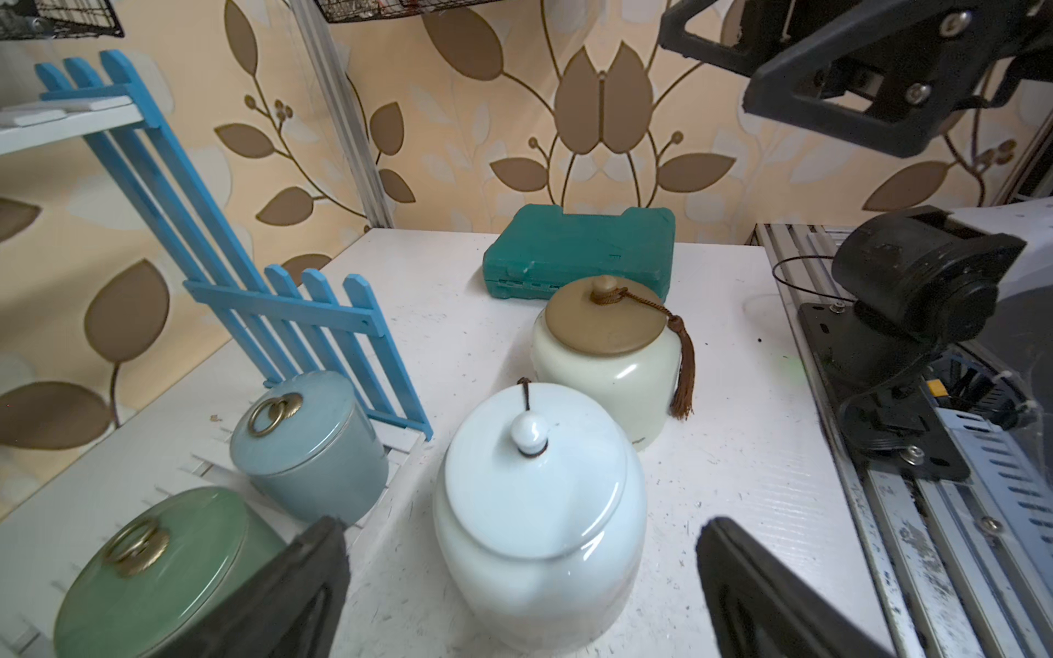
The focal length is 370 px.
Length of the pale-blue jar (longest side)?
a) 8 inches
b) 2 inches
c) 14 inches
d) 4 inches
d
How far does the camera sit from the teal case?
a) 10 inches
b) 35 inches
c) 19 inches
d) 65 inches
c
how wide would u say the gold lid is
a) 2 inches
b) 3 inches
b
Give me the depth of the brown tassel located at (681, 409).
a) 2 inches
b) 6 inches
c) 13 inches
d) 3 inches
c
